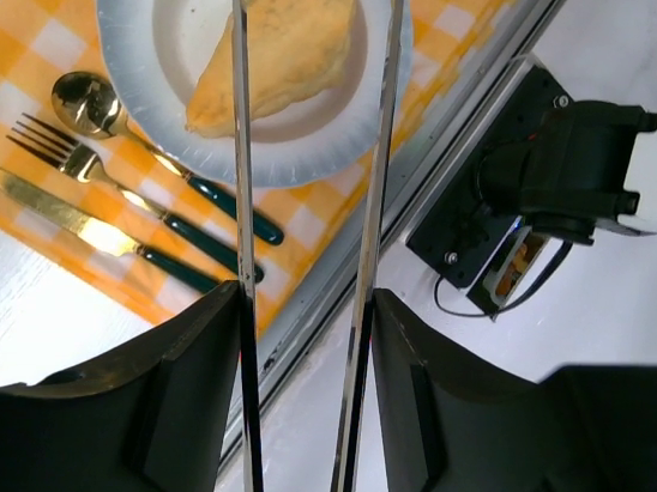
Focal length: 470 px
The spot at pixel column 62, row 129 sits 12.2in from the camera.
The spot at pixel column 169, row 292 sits 13.5in from the camera.
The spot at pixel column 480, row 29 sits 14.7in from the camera.
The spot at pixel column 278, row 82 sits 11.5in from the camera.
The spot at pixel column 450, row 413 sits 2.1in from the camera.
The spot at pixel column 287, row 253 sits 14.3in from the camera.
